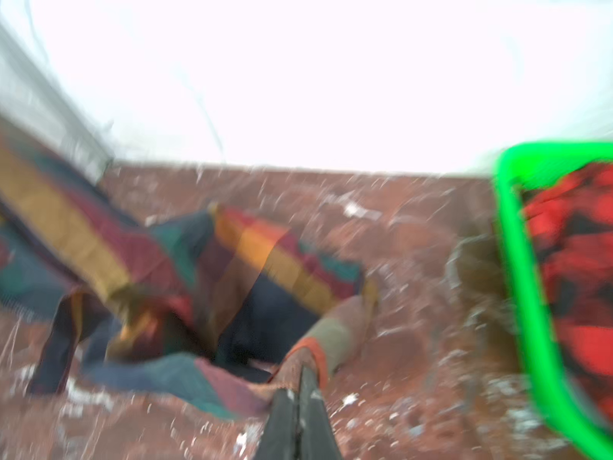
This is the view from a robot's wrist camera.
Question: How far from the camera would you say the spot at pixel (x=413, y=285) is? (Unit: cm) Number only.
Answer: 39.8

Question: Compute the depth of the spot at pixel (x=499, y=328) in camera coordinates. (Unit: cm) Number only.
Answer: 35.1

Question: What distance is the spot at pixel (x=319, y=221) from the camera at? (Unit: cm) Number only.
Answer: 49.1

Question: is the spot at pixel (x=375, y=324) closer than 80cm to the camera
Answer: Yes

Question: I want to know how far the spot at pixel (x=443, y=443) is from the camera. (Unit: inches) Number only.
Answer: 11.4

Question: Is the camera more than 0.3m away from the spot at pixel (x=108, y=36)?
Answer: Yes

